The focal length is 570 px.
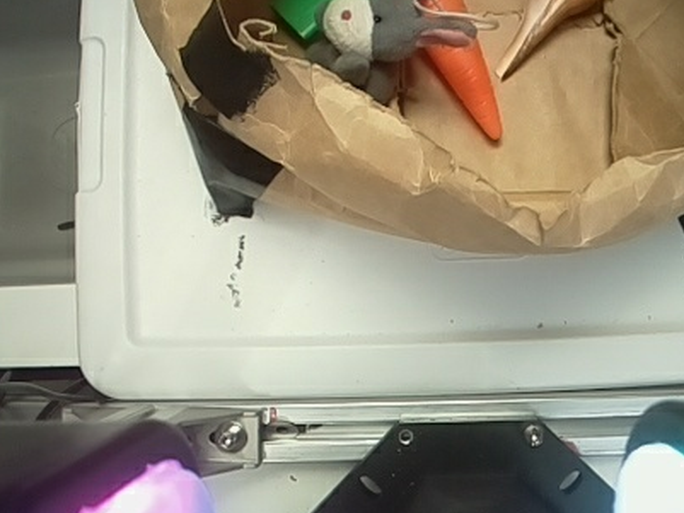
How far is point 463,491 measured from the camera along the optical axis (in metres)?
0.236

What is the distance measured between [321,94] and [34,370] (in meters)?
0.241

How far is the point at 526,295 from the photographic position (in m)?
0.274

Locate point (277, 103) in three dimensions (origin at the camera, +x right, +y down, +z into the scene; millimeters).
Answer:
(-20, -46, 172)

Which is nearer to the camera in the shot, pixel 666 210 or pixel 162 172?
pixel 666 210

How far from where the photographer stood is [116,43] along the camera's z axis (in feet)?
1.014

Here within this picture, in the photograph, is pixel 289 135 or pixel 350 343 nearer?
pixel 289 135

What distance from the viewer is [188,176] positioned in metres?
0.300

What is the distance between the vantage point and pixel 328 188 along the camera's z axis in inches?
7.36

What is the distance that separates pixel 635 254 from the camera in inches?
10.59

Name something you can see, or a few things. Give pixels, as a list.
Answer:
- carrot (459,53)

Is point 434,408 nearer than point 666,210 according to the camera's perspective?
No

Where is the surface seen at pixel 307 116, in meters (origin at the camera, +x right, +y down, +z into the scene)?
(-0.010, -0.042, 0.169)

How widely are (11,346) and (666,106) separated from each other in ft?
1.202

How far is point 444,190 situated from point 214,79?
7.9 centimetres

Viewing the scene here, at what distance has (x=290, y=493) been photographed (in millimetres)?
286

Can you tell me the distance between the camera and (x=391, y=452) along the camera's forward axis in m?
0.267

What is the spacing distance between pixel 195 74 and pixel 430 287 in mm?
154
